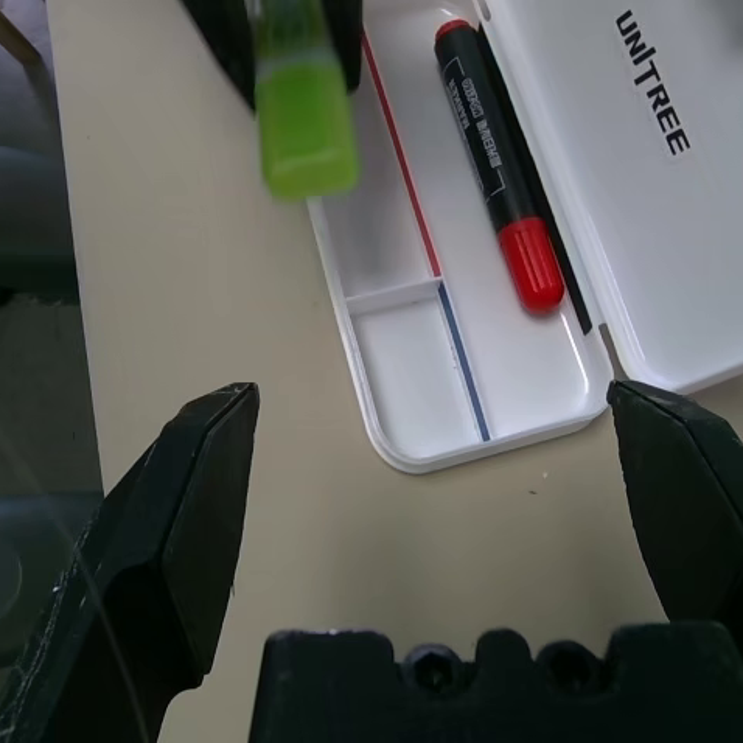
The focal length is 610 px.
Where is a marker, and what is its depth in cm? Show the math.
Location: (523, 233)
Opposite edges: (476, 174), (517, 160)
Span in pixels = √((517 − 476)² + (174 − 160)²) = 43 px
Actual span ≈ 1.6 cm
Depth = focal length × actual span / span in pixels = 610 × 1.6 / 43 = 22.7 cm
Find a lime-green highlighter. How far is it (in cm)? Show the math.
Location: (300, 97)
Opposite edges: (256, 101), (345, 88)
Span in pixels = √((345 − 256)² + (101 − 88)²) = 90 px
Actual span ≈ 2.4 cm
Depth = focal length × actual span / span in pixels = 610 × 2.4 / 90 = 16.3 cm
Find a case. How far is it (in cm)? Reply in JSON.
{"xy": [729, 252], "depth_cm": 17.3}
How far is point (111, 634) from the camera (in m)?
0.070
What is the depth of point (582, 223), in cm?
21.7
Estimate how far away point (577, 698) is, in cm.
5.6
